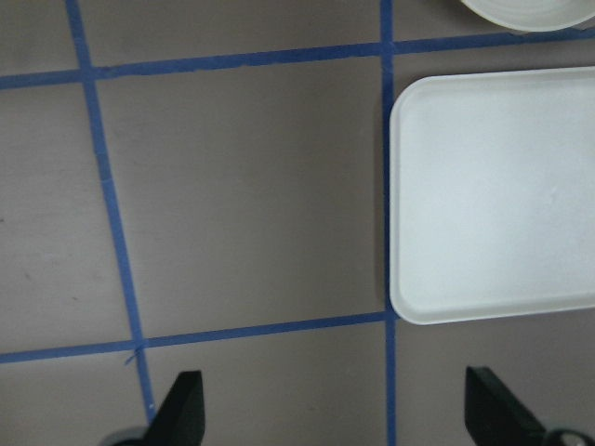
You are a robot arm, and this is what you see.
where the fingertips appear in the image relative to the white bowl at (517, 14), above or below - Below
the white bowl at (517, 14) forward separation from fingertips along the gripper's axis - 8.0 inches
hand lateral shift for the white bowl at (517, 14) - Right: 6.3 inches
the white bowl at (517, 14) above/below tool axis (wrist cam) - Up: 7.9 inches
